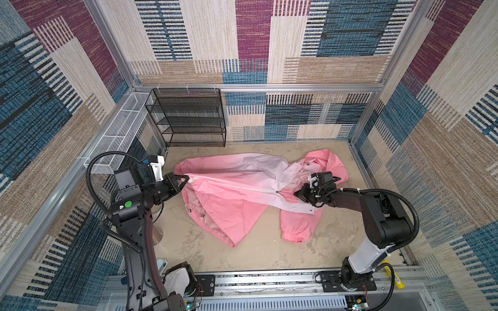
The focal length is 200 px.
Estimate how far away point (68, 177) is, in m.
0.593
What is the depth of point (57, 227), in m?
0.577
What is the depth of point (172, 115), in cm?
110.4
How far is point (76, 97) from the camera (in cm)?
64.9
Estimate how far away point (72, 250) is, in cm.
62.6
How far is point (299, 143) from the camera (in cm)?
122.9
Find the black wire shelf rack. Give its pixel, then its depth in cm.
(185, 117), 111.9 cm
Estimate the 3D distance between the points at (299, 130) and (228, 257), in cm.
81.2
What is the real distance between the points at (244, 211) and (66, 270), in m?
0.634
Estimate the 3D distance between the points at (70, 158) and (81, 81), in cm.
26.5
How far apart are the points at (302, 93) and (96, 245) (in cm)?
110.3
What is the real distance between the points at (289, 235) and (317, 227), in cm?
14.4
